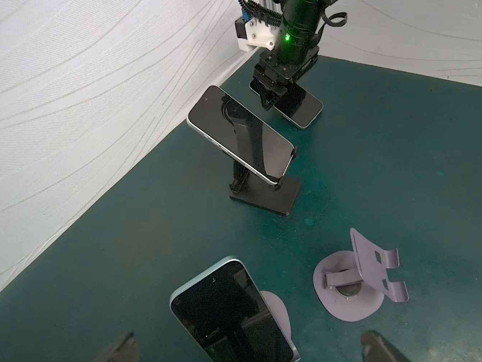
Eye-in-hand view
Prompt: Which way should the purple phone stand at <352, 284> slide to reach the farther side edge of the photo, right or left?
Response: Left.

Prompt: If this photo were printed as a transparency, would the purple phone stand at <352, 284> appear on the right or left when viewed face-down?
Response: Left.

